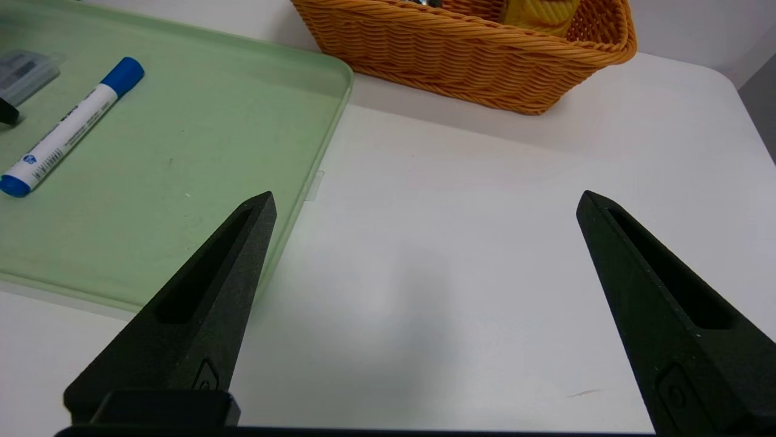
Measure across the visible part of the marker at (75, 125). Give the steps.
Real span ≈ 14.3 cm
Opposite edges: (6, 193), (139, 64)
Apparent span = sqrt((139 - 6)^2 + (193 - 64)^2) = 185 px
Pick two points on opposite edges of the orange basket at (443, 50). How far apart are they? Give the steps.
Real span ≈ 24.2 cm
Opposite edges: (337, 57), (632, 57)
Apparent span = 632 - 337 = 295 px
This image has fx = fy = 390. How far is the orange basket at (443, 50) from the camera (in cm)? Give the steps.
Depth = focal length * real span / apparent span = 390 * 24.2 / 295 = 32.0 cm
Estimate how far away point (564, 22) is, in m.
0.35
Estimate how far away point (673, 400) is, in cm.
7.2
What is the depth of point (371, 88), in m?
0.37
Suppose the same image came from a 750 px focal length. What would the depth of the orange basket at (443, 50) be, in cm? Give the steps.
Depth = focal length * real span / apparent span = 750 * 24.2 / 295 = 61.5 cm
